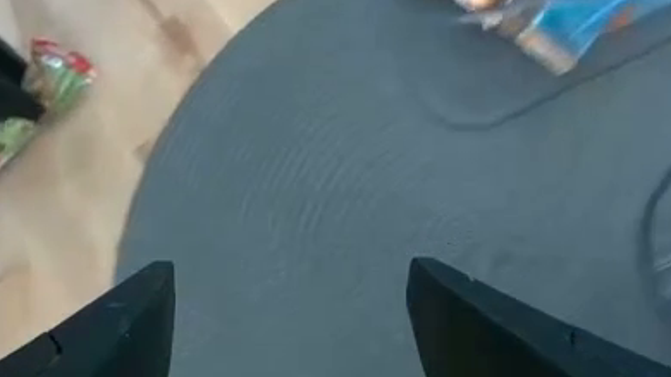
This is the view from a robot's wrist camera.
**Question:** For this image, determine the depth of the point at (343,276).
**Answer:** ~26.2 cm.

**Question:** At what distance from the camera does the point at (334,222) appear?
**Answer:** ~27.1 cm.

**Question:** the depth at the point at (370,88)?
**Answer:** ~29.0 cm.

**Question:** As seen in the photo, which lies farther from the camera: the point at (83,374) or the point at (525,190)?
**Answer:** The point at (525,190).

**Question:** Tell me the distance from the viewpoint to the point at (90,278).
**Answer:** ~29.2 cm.

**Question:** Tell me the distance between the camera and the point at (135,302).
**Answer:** ~8.1 cm.

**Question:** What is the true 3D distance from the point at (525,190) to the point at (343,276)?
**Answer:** ~8.7 cm.

